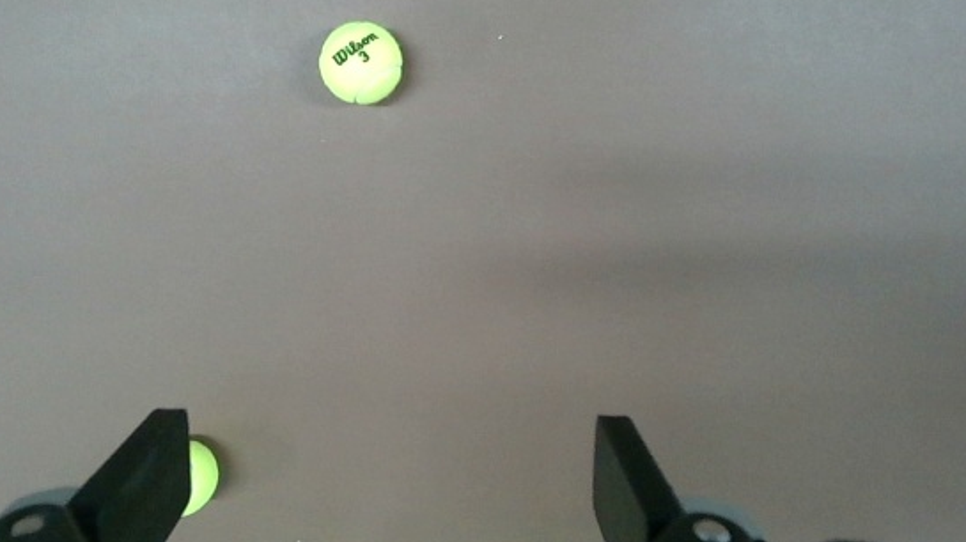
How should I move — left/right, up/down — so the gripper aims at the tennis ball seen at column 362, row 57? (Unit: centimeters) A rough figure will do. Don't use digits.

five centimetres left, fourteen centimetres up

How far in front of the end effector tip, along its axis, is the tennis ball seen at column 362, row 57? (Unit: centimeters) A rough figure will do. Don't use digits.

forty centimetres

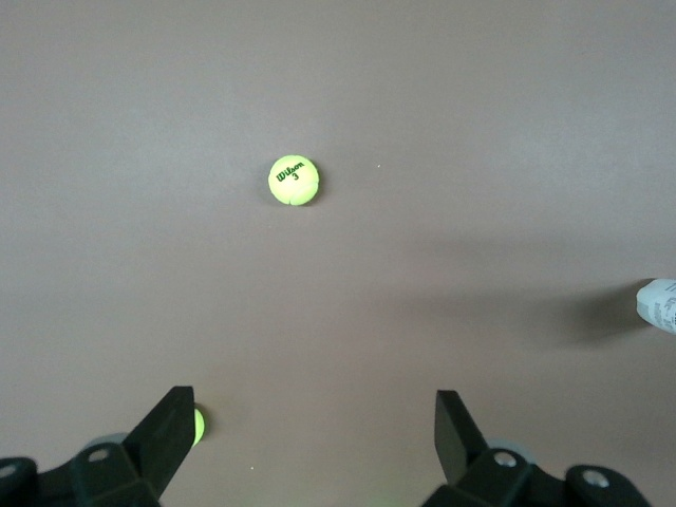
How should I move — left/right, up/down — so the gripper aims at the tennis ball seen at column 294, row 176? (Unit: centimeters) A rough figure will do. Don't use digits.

five centimetres left, fourteen centimetres up

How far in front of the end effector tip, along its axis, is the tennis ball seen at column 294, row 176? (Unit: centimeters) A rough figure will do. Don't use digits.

thirty-nine centimetres

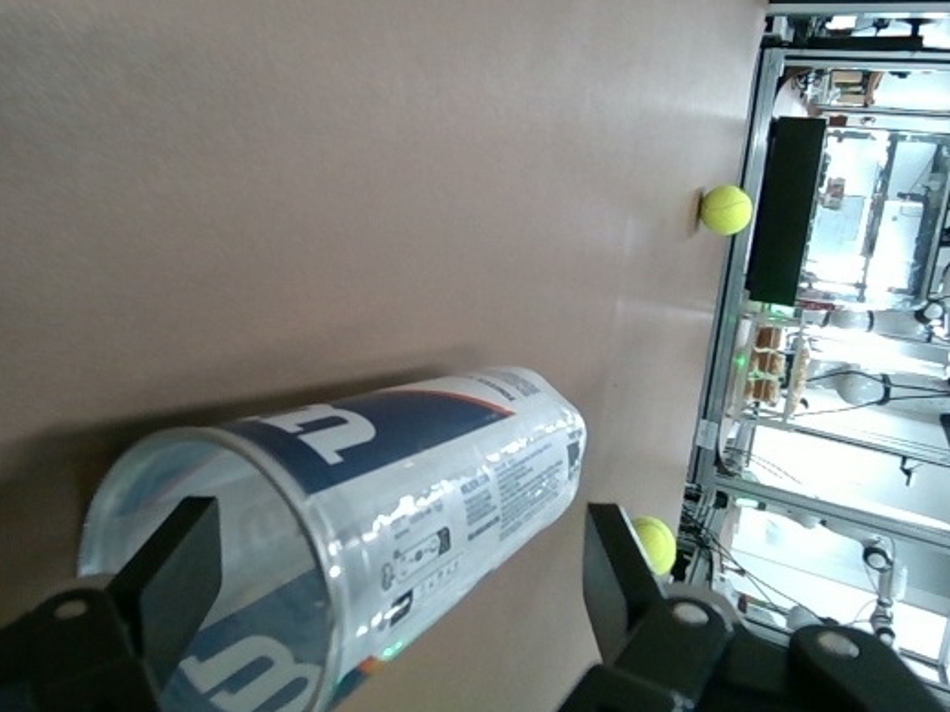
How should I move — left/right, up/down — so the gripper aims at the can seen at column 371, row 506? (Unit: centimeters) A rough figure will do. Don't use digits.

one centimetre left, one centimetre up

